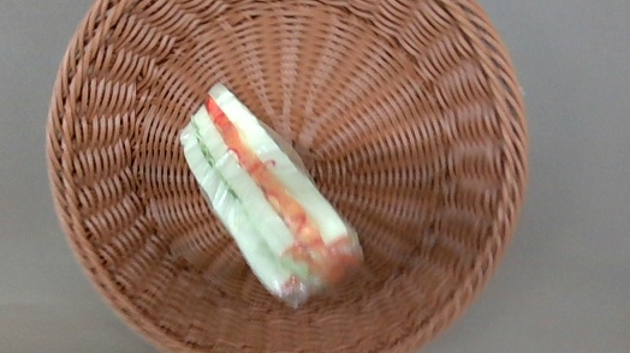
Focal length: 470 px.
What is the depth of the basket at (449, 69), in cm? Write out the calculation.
Physical size ~ 29.1 cm
Edges: (47, 155), (527, 155)
Size in pixels = 527 - 47 = 480 px
Distance = focal length * physical size / size in pixels = 470 * 29.1 / 480 = 28.5 cm
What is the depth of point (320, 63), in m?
0.308
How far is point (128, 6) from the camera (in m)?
0.265
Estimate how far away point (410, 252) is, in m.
0.338
